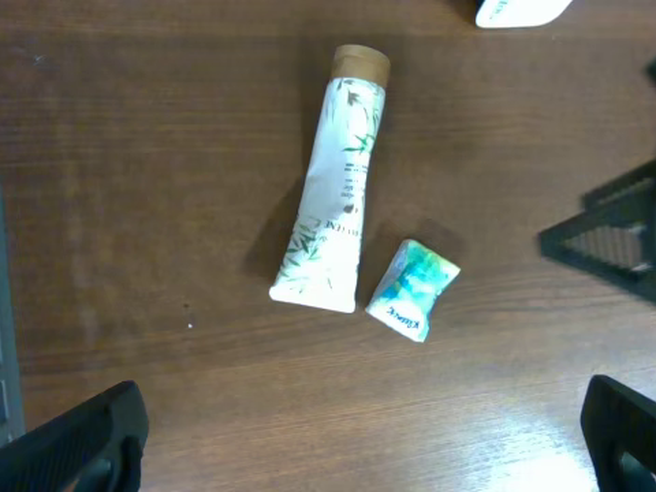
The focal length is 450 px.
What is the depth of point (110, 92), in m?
0.355
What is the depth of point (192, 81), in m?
0.369
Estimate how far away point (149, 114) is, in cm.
36.1
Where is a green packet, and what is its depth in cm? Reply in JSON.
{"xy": [418, 275], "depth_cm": 36.4}
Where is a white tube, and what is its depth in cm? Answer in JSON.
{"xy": [316, 282], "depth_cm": 35.4}
